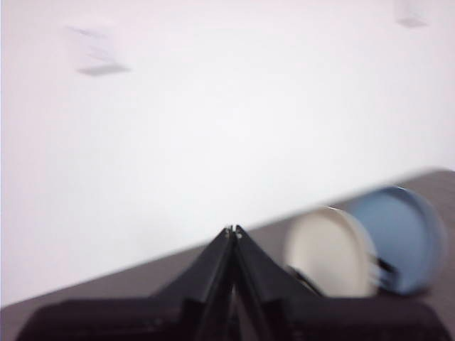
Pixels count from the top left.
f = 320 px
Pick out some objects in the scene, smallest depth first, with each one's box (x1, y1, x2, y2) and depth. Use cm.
- beige round container: [284, 207, 378, 297]; 59.9 cm
- blue round container: [347, 186, 446, 295]; 60.9 cm

